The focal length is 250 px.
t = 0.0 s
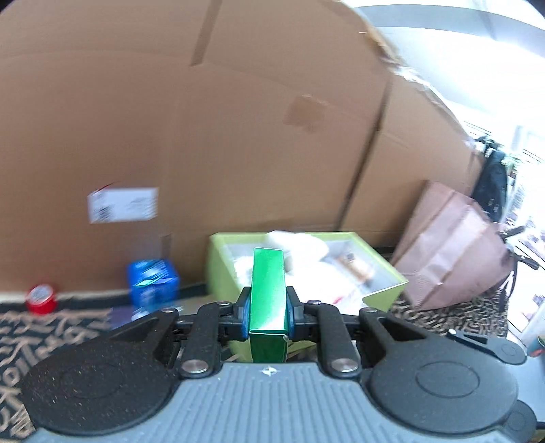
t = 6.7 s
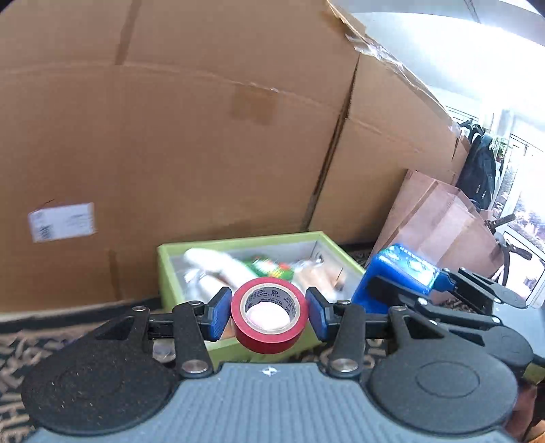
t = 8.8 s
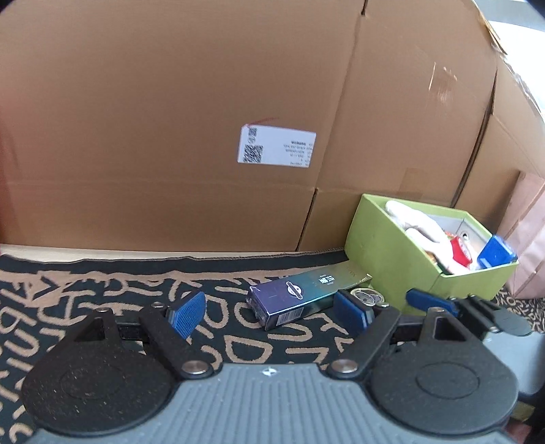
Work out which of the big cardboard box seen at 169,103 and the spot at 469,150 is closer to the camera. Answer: It's the big cardboard box seen at 169,103.
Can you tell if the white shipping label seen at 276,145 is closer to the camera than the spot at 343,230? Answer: yep
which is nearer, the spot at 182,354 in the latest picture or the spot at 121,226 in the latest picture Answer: The spot at 182,354 in the latest picture sits closer.
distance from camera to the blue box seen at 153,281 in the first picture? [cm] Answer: I'd estimate 28 cm.
